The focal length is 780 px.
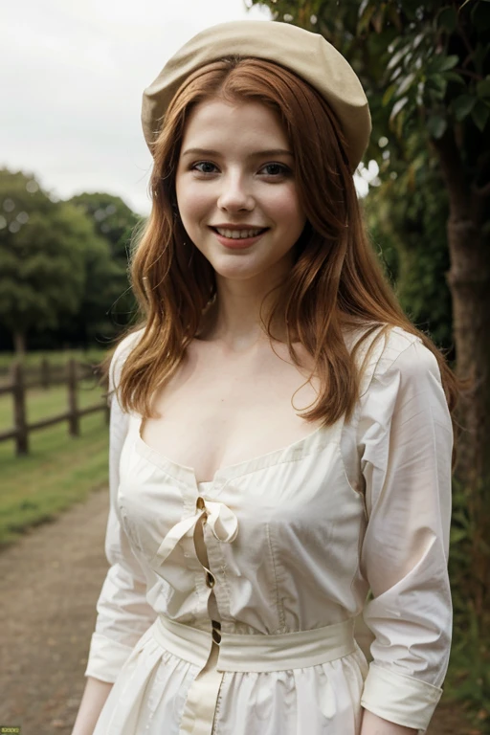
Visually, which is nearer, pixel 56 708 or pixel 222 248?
pixel 222 248

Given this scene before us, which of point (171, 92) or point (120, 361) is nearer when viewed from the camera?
point (171, 92)

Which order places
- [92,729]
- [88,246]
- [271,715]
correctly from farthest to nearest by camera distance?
1. [88,246]
2. [92,729]
3. [271,715]

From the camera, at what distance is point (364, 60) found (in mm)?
2785

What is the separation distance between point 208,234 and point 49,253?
37.5m

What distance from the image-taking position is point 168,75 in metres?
1.46

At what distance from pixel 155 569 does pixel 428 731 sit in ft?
6.99

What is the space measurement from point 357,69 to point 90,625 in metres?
3.39

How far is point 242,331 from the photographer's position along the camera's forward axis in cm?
158

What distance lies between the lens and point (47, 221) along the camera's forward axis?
121 ft

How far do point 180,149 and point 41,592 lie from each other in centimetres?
429

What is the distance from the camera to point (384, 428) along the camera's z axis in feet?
4.12

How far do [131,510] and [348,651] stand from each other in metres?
0.46

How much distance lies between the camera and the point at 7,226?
38.3 m

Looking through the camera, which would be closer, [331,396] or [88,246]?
[331,396]

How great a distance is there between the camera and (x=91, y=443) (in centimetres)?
1140

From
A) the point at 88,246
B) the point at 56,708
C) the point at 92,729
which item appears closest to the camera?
the point at 92,729

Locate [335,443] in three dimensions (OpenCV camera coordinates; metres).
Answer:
(0.15, 0.12, 1.29)

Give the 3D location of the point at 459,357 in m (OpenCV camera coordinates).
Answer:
(0.91, -0.04, 3.32)

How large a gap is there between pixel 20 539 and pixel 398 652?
5494 millimetres

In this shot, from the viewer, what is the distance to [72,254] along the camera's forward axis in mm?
35281

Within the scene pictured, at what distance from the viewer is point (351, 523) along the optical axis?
4.26 feet

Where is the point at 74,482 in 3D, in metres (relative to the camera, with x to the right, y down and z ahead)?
(-1.81, 1.22, 8.27)
